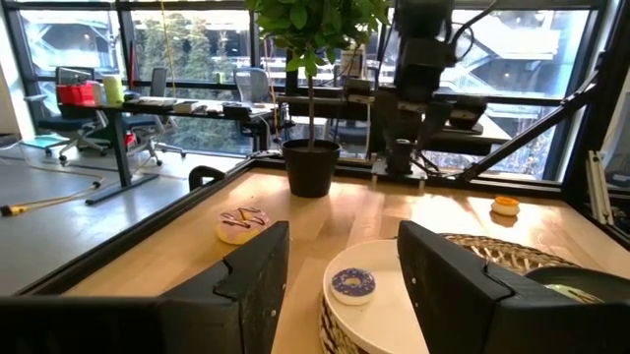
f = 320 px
**Question:** Determine the physical width of the donut near (352, 284).
**Answer:** approximately 0.044 metres

**Question:** How far is the black plate near (602, 284) from me, looking through this camera?
**Answer:** approximately 0.347 metres

**Question:** Range to the donut near (352, 284)?
**Answer:** approximately 0.324 metres

